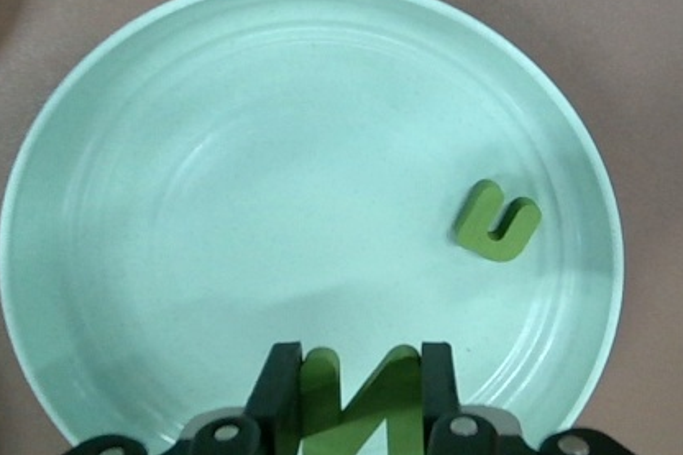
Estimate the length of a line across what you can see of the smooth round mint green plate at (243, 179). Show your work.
True span ≈ 18.9 cm
Opposite edges: (2, 218), (614, 205)
Span in the image = √((614 - 2)² + (218 - 205)²) = 612 px
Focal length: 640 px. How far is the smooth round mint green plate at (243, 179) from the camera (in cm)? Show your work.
Distance from the camera = focal length · true span / span in the image = 640 · 18.9 / 612 = 19.8 cm
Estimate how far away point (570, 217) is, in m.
0.21
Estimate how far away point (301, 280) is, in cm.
22.6
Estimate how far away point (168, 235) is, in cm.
22.1
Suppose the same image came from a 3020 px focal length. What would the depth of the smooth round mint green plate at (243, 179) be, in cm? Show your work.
Distance from the camera = focal length · true span / span in the image = 3020 · 18.9 / 612 = 93.3 cm
